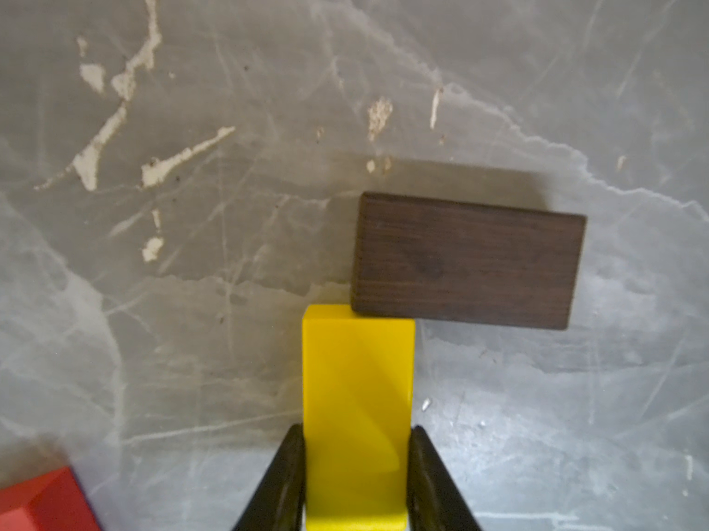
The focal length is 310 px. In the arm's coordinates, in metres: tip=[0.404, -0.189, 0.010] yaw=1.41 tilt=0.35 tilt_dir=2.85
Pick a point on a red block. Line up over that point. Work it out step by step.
Red block: pixel (20, 517)
Going straight down, the gripper lands at: (351, 442)
Offset right in the image ~ -0.092 m
Offset up in the image ~ -0.013 m
Image right, in the arm's axes = (cos(yaw), sin(yaw)) = (cos(1.41), sin(1.41)) = (0.160, 0.987)
Image up, in the arm's axes = (-sin(yaw), cos(yaw)) = (-0.987, 0.160)
Move = offset right * image right + offset up * image up = -0.092 * (0.160, 0.987) + (-0.013) * (-0.987, 0.160) = (-0.002, -0.093) m
Target = tip + move = (0.404, -0.189) + (-0.002, -0.093) = (0.402, -0.282) m
Length of the move = sqrt((-0.002)**2 + (-0.093)**2) = 0.093 m
Lined up before the move (within 0.02 m)? 0.093 >= 0.02, so no
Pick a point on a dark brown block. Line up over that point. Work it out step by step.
Dark brown block: pixel (466, 261)
Going straight down, the gripper lands at: (351, 442)
Offset right in the image ~ 0.031 m
Offset up in the image ~ 0.054 m
Image right, in the arm's axes = (cos(yaw), sin(yaw)) = (cos(1.41), sin(1.41)) = (0.160, 0.987)
Image up, in the arm's axes = (-sin(yaw), cos(yaw)) = (-0.987, 0.160)
Move = offset right * image right + offset up * image up = 0.031 * (0.160, 0.987) + 0.054 * (-0.987, 0.160) = (-0.048, 0.039) m
Target = tip + move = (0.404, -0.189) + (-0.048, 0.039) = (0.356, -0.150) m
Length of the move = sqrt((-0.048)**2 + 0.039**2) = 0.062 m
Lined up before the move (within 0.02 m)? 0.062 >= 0.02, so no
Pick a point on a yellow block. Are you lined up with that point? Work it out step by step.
Yellow block: pixel (356, 416)
Going straight down, the gripper lands at: (351, 442)
Offset right in the image ~ 0.002 m
Offset up in the image ~ 0.014 m
Image right, in the arm's axes = (cos(yaw), sin(yaw)) = (cos(1.41), sin(1.41)) = (0.160, 0.987)
Image up, in the arm's axes = (-sin(yaw), cos(yaw)) = (-0.987, 0.160)
Move = offset right * image right + offset up * image up = 0.002 * (0.160, 0.987) + 0.014 * (-0.987, 0.160) = (-0.013, 0.004) m
Target = tip + move = (0.404, -0.189) + (-0.013, 0.004) = (0.391, -0.185) m
Length of the move = sqrt((-0.013)**2 + 0.004**2) = 0.014 m
Lined up (within 0.02 m)? 0.014 < 0.02, so yes
